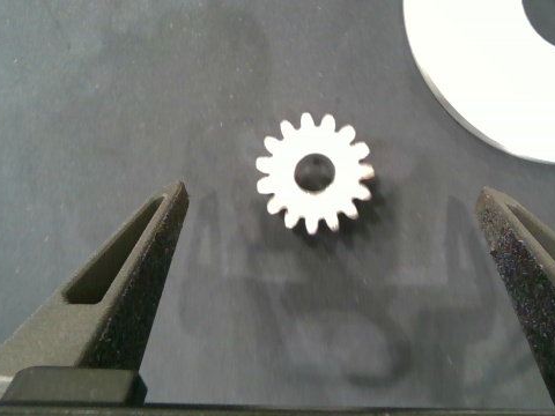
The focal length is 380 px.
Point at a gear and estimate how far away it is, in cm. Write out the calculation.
Pixel: (315, 203)
Endpoints: (280, 140), (356, 216)
Size in the image = √((356 - 280)² + (216 - 140)²) = 107 px
Physical size ≈ 3.9 cm
Depth = focal length × physical size / size in the image = 380 × 3.9 / 107 = 13.9 cm
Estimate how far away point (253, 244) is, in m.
0.162
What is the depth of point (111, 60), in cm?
15.9
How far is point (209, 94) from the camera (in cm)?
15.9
